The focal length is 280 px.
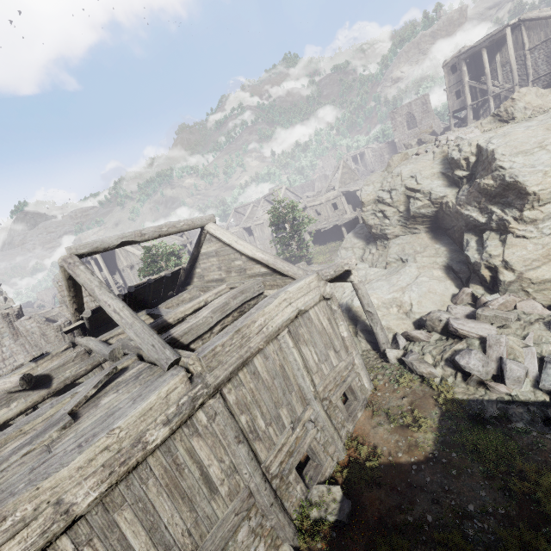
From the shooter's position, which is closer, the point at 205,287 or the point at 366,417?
the point at 366,417

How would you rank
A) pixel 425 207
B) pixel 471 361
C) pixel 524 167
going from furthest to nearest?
1. pixel 425 207
2. pixel 524 167
3. pixel 471 361

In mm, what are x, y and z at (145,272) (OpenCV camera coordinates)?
(-9987, -231, 21094)

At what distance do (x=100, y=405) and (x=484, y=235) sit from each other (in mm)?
13532

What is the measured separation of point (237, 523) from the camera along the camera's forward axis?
5484mm

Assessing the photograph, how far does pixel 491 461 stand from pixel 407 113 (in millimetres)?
53735

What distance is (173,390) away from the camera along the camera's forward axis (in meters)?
5.06

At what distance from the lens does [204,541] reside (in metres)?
5.06

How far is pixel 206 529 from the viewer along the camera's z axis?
5.13m

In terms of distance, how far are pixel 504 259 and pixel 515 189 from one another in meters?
2.44

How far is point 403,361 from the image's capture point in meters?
10.3

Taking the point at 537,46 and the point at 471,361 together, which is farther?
the point at 537,46

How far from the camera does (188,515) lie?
16.2 feet

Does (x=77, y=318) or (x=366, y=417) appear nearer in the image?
(x=366, y=417)

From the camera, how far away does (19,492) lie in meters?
3.62

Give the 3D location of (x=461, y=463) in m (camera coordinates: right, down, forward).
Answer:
(4.52, 4.56, 6.68)

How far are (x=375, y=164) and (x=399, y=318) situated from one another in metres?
76.0

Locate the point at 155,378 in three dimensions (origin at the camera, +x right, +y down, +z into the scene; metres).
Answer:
(-2.41, 2.07, 5.54)

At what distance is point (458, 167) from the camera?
12586mm

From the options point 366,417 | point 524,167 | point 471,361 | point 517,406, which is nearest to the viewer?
point 517,406

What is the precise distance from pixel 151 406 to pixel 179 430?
76cm

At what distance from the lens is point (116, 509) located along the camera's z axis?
4.26 meters

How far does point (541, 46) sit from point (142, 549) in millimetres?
44904
